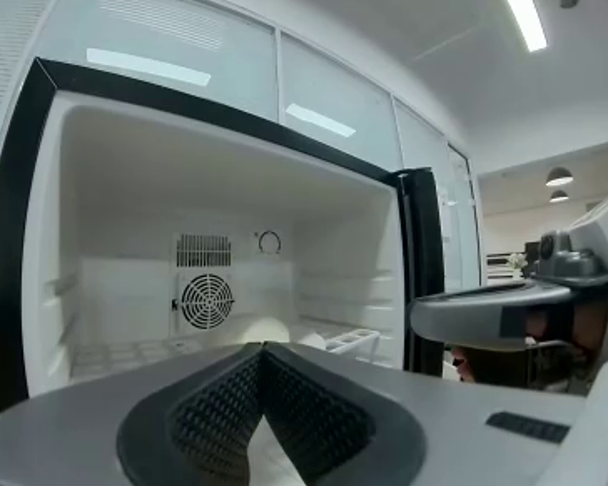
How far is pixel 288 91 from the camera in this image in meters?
1.123

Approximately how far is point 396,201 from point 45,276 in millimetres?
367

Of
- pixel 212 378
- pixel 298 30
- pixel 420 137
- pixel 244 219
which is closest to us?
pixel 212 378

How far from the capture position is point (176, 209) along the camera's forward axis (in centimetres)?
32.3

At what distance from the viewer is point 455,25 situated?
6.438 feet

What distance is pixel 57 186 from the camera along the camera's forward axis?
0.351ft

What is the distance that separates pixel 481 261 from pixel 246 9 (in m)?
3.642

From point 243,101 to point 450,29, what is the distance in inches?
105.85

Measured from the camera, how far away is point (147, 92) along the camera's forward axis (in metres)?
0.121

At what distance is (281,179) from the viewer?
246 millimetres

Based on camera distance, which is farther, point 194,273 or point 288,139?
point 194,273

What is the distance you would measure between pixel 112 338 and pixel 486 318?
371 millimetres

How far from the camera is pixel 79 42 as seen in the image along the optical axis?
51.3cm

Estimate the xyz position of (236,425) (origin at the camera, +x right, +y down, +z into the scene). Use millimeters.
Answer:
(-24, 72, 86)

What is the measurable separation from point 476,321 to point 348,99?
1.622m

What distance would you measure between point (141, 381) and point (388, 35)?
304.3 centimetres

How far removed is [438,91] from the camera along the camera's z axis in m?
2.752

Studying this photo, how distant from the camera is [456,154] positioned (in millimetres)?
2885

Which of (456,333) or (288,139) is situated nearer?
(456,333)

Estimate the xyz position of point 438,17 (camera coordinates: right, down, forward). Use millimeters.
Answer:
(1470, -2223, 1900)

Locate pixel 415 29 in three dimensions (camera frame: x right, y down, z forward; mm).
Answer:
(1262, -2195, 2078)

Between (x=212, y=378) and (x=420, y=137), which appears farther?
(x=420, y=137)

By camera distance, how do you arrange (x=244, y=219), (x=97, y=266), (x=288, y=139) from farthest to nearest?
(x=244, y=219) > (x=97, y=266) > (x=288, y=139)
